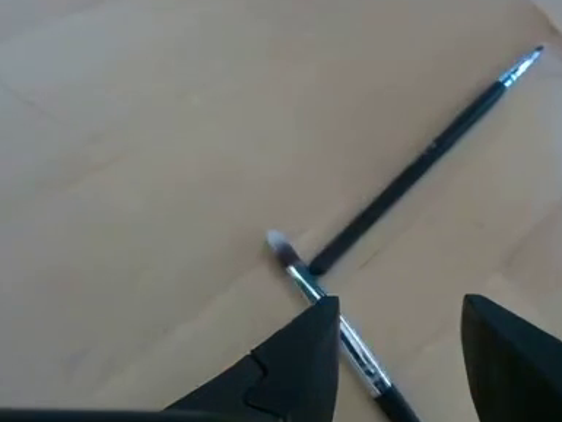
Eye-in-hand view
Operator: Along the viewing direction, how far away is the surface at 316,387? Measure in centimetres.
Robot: About 7.8 centimetres from the camera.
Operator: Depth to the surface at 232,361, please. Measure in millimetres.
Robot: 118 millimetres from the camera.
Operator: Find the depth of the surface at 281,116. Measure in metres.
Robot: About 0.151 metres.
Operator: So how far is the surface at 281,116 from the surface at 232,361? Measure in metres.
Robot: 0.075 metres
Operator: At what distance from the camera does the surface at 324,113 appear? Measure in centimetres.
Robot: 15.5 centimetres or so.
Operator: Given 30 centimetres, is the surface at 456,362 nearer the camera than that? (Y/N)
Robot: Y
